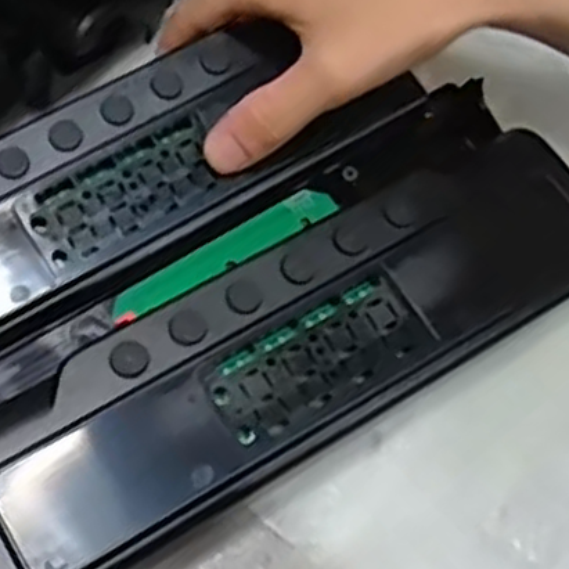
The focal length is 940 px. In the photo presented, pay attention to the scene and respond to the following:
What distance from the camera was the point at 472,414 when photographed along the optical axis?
33.6 centimetres

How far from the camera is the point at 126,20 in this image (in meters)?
0.386

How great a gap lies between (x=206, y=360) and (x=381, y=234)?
7.7 centimetres

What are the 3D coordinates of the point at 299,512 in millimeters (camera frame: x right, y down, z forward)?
(5, 76, 317)

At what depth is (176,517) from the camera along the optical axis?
28.1 cm

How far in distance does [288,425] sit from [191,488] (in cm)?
3.6

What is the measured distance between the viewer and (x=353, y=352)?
0.313 m

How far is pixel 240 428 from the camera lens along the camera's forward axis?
0.964 feet

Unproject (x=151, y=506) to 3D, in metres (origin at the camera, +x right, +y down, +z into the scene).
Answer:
(-0.040, 0.066, 0.280)

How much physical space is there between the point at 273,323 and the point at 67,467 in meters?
0.082

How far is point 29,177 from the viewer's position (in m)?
0.331

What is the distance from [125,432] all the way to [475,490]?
4.76 inches

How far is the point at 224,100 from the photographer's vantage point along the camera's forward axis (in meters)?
0.357

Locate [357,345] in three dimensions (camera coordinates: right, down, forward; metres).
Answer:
(0.024, 0.020, 0.314)

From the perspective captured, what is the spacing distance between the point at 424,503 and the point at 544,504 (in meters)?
0.040

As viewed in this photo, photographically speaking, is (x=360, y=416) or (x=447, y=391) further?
(x=447, y=391)

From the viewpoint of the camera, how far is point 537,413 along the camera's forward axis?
0.339 metres

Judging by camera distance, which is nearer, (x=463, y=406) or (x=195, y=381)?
(x=195, y=381)

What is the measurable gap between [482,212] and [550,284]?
34 mm

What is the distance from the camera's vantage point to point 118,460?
0.927 ft
